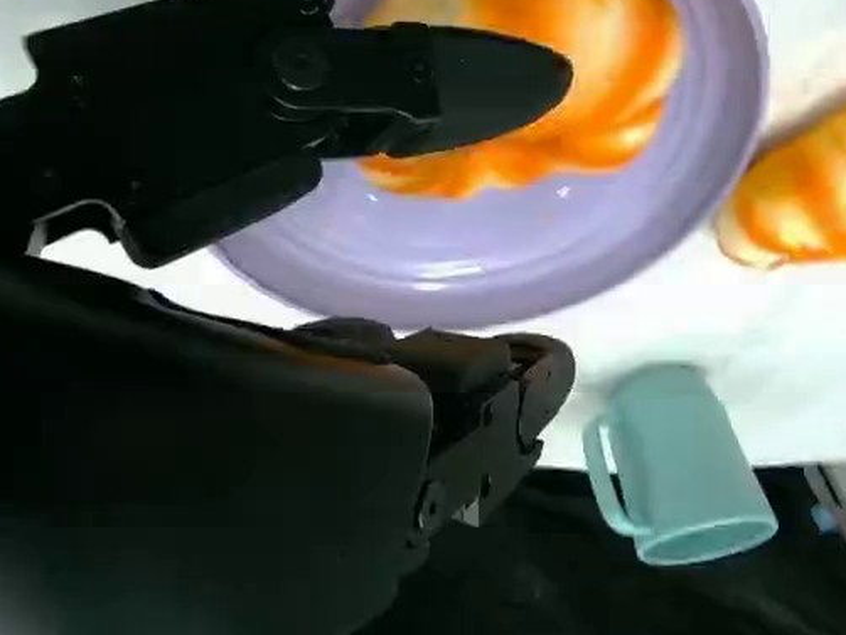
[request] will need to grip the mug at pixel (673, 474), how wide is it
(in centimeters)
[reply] Approximately 9.1 centimeters.
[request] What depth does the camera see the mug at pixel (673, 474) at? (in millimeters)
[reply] Approximately 359 millimeters.
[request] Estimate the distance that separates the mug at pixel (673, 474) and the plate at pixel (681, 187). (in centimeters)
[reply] Approximately 18.5 centimeters.
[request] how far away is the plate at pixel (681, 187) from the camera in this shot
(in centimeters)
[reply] Approximately 25.5 centimeters.
